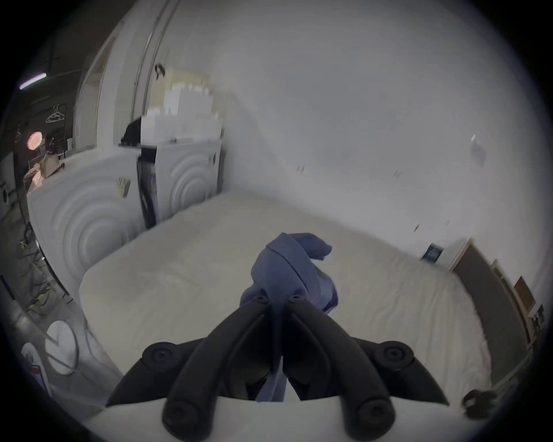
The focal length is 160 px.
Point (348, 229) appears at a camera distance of 1034 millimetres.
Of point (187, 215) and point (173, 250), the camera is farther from point (187, 215).
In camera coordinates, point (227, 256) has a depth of 598 millimetres.
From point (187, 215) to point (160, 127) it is 483 millimetres.
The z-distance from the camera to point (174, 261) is 509 millimetres.
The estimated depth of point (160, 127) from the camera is 589 millimetres.
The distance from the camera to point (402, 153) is 796 millimetres.
